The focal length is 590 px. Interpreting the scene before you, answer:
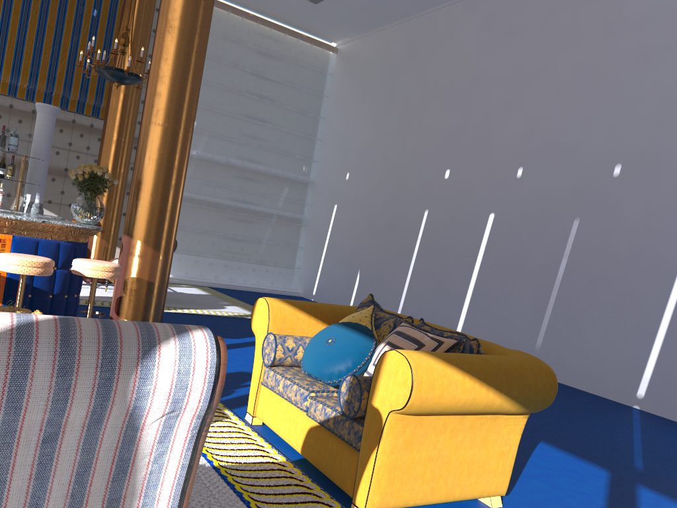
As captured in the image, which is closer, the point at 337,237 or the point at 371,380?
the point at 371,380

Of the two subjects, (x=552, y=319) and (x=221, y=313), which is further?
(x=221, y=313)

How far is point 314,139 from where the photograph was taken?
528 inches

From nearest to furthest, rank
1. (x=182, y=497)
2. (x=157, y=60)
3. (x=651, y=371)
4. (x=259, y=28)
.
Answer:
1. (x=182, y=497)
2. (x=157, y=60)
3. (x=651, y=371)
4. (x=259, y=28)

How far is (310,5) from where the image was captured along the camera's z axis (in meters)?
11.5

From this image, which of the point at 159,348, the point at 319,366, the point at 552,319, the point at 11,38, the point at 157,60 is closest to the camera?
the point at 159,348

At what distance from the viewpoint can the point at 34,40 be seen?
1019cm

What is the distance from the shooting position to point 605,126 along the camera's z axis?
7497mm

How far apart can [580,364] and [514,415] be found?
188 inches

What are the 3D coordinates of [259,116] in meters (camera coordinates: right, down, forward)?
(-1.97, -3.08, 12.61)

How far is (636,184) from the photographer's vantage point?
7055 millimetres

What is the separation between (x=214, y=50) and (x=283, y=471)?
10586 millimetres

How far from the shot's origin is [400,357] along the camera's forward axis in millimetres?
2615

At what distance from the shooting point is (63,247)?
16.8 ft

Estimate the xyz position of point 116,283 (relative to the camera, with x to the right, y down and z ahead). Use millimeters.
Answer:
(-2275, 224, 5674)

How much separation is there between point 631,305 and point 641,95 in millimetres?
2559

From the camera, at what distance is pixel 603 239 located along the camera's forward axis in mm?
7321

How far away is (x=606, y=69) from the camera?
7.60 meters

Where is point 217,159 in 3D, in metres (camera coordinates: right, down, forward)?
(-2.79, -2.09, 12.21)

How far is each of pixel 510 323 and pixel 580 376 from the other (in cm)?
131

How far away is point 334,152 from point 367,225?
2.31 metres

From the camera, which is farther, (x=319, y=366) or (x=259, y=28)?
(x=259, y=28)

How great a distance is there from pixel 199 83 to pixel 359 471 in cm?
437
